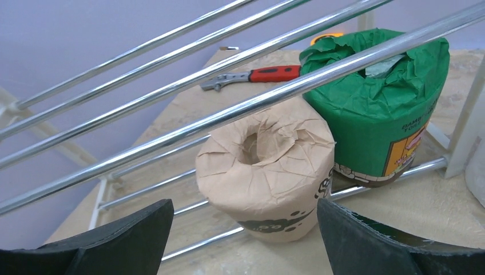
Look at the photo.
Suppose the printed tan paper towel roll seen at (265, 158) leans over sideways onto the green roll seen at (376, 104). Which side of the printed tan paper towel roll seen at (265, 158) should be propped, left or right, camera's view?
right
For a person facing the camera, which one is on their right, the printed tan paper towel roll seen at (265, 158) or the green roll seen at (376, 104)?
the printed tan paper towel roll
